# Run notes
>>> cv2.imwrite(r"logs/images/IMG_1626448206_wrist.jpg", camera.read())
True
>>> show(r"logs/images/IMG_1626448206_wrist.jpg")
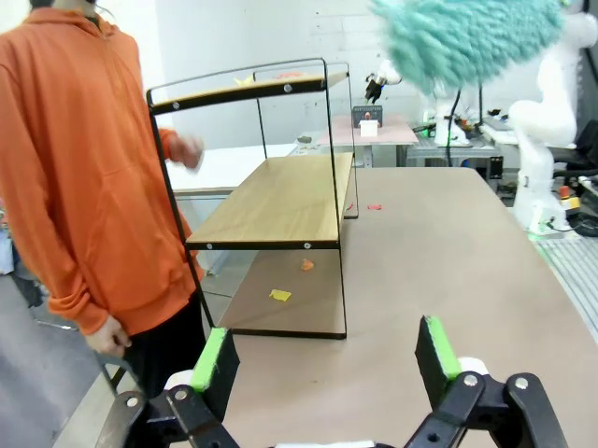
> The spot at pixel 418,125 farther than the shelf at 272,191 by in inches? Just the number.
74.7
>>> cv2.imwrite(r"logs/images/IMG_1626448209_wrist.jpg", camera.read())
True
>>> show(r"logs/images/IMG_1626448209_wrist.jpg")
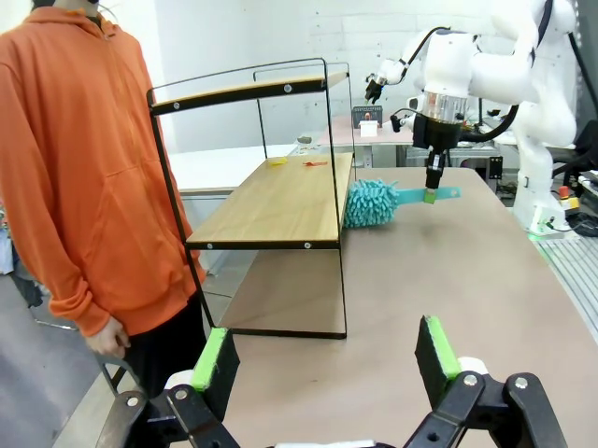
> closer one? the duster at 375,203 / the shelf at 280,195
shelf
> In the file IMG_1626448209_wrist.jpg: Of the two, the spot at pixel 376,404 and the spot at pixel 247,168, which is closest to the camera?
spot at pixel 376,404
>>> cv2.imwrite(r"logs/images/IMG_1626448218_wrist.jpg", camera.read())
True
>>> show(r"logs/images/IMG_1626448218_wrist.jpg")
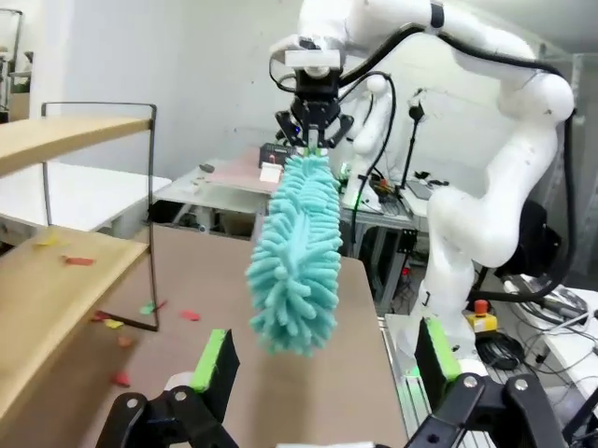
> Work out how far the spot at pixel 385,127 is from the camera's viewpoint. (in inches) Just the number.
65.3
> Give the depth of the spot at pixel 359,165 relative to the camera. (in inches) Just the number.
68.7
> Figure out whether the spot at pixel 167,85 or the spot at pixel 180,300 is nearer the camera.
spot at pixel 180,300
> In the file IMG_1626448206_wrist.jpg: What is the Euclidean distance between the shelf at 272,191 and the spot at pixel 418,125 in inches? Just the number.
89.0
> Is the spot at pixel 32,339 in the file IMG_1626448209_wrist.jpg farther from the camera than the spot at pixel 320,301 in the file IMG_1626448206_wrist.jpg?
Yes.
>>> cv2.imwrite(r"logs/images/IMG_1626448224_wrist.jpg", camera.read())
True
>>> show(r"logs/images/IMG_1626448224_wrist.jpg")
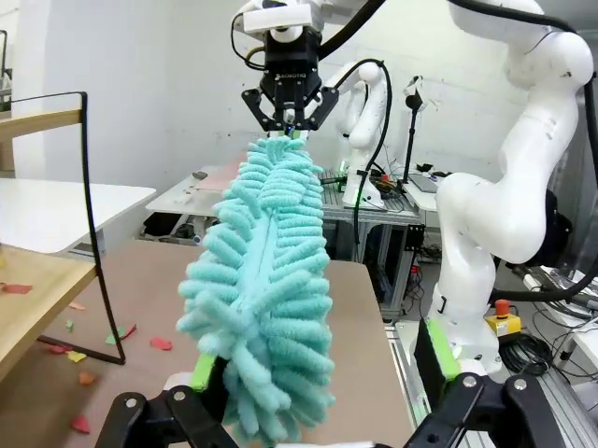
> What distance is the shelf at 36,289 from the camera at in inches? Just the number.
11.2
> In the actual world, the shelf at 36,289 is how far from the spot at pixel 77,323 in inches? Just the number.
8.7
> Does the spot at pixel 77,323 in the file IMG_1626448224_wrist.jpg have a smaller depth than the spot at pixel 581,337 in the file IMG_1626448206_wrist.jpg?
No.
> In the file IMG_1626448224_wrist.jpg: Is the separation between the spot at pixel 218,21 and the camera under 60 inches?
No.
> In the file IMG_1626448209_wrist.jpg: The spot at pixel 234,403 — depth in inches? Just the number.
14.8
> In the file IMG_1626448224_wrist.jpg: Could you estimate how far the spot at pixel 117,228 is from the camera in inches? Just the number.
87.3
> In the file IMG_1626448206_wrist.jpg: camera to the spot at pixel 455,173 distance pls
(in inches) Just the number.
40.3
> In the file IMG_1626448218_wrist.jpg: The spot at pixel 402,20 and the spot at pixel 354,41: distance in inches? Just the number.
3.9
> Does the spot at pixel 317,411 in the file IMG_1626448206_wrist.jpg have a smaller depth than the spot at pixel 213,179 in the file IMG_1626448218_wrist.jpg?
Yes.
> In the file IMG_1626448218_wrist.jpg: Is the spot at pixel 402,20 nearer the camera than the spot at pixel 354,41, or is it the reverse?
spot at pixel 402,20
